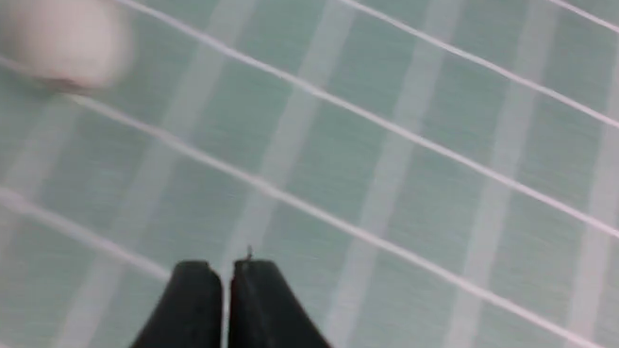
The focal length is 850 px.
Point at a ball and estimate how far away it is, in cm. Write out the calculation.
Position in the image: (69, 29)
Opposite edges: (13, 7), (127, 68)
Apparent span = sqrt((127 - 13)^2 + (68 - 7)^2) = 129 px
Real span ≈ 5.2 cm
Distance from the camera = focal length * real span / apparent span = 850 * 5.2 / 129 = 34.3 cm
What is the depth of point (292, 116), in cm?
33.5
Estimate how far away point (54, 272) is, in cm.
29.1
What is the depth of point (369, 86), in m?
0.35
